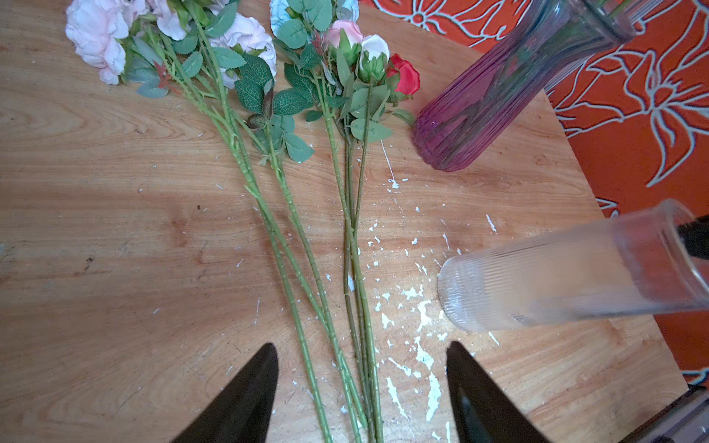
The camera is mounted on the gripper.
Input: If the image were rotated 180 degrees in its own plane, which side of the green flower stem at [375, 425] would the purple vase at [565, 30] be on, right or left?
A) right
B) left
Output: B
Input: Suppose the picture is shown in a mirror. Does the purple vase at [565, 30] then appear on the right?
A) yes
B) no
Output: B
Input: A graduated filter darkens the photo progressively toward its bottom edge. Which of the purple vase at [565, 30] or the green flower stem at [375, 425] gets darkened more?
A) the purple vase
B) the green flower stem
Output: B
